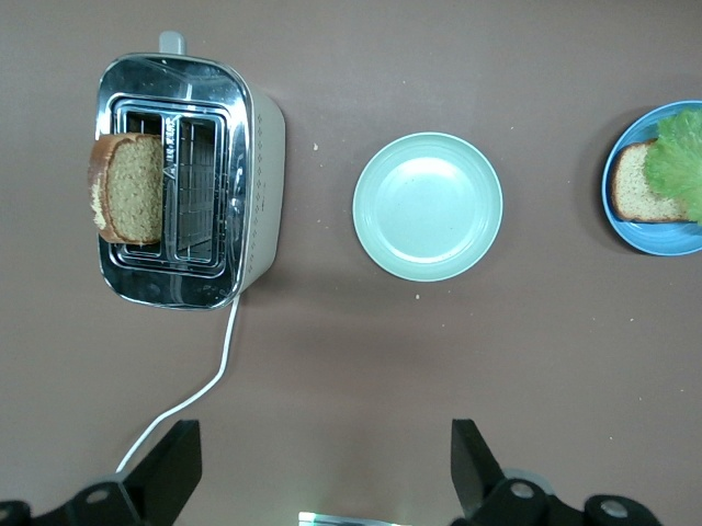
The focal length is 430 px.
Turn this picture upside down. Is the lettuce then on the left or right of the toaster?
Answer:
left
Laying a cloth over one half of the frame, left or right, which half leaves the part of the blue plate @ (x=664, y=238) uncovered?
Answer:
left
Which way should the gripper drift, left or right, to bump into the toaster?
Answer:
left
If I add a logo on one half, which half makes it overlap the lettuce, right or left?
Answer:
right
